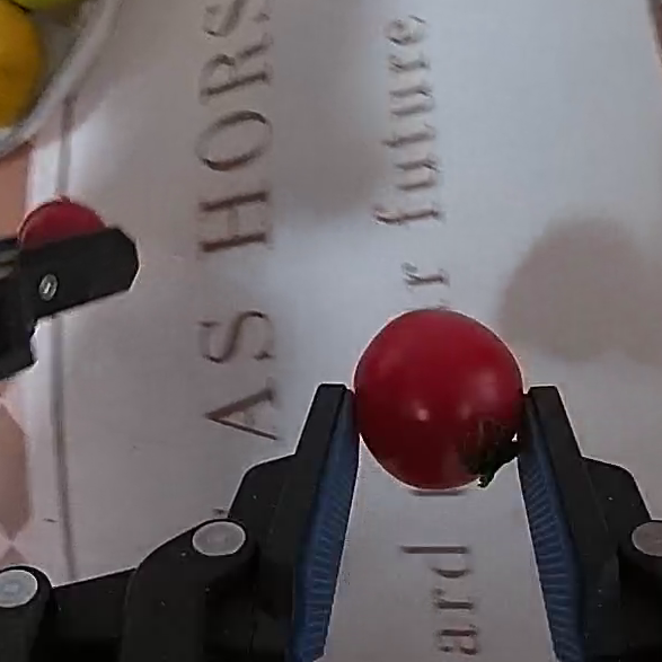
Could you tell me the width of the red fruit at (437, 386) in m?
0.027
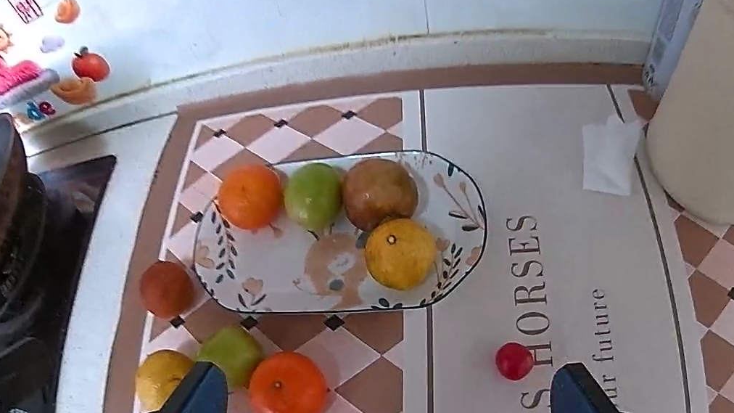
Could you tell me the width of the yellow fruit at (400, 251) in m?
0.054
